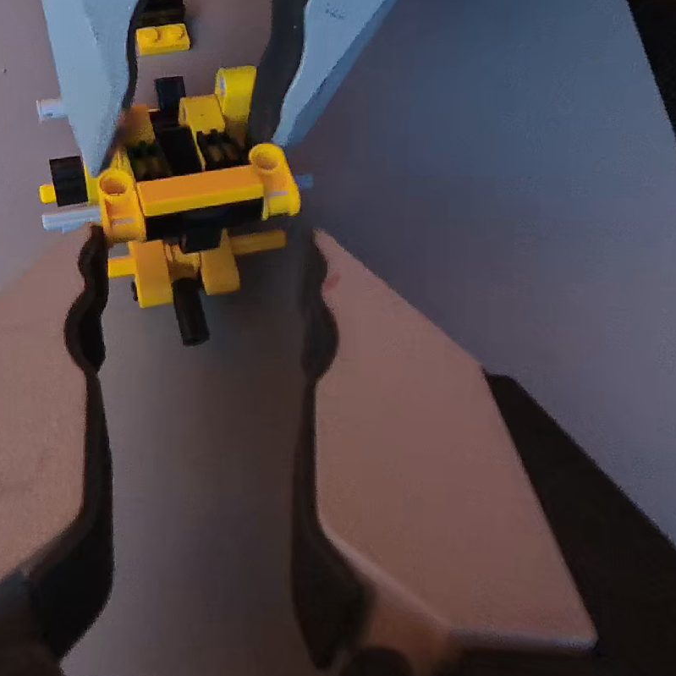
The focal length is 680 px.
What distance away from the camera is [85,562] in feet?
0.23

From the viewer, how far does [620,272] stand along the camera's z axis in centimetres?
22.9

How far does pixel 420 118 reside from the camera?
9.02 inches

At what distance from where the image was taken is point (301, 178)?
0.19 metres

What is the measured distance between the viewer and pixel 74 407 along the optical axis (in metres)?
0.08

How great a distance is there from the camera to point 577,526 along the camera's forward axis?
0.264 feet
